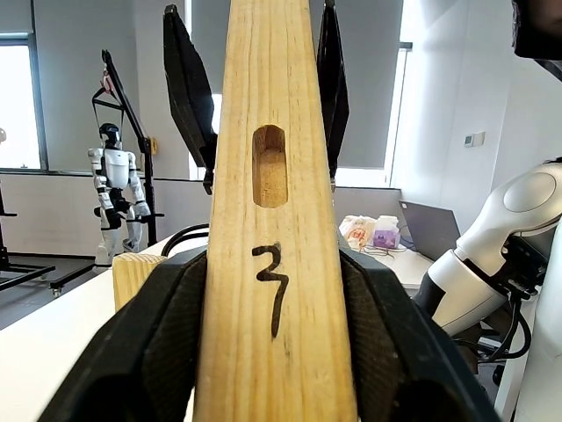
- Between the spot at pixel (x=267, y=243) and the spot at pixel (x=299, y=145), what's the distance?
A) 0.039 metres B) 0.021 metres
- A
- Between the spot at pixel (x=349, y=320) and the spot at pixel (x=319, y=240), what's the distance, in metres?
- 0.024 metres.
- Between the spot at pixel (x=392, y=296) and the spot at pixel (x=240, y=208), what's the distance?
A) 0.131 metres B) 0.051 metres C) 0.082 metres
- B
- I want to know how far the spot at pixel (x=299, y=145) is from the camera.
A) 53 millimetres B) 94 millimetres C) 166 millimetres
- B
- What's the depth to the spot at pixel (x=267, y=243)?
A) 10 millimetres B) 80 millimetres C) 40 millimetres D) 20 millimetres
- B
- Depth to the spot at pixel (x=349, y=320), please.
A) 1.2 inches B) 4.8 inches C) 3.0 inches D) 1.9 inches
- C
